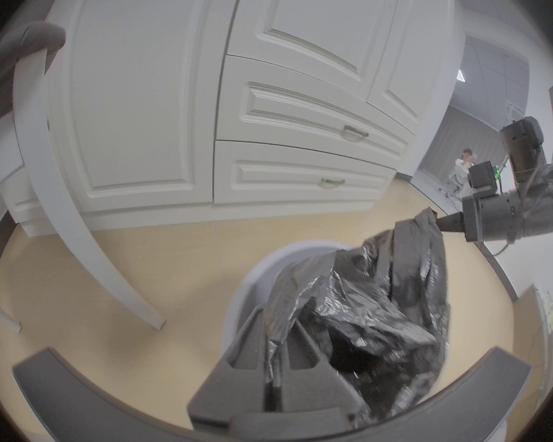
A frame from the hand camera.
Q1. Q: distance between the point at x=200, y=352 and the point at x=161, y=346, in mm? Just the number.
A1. 80

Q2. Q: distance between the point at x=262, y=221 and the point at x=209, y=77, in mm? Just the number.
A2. 436

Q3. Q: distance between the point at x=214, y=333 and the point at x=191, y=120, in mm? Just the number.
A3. 444

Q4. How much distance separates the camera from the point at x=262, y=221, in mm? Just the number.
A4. 561

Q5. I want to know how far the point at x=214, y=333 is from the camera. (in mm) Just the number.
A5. 276

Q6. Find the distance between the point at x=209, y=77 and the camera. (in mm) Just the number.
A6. 238

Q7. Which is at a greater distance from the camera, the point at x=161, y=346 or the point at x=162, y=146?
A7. point at x=162, y=146

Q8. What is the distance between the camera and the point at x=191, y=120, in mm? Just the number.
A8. 283

